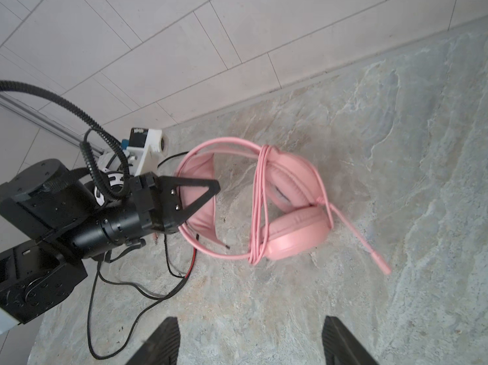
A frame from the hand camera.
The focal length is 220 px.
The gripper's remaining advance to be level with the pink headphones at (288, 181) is 21.8 centimeters.
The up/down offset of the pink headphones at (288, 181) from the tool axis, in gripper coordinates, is 2.3 centimeters down.
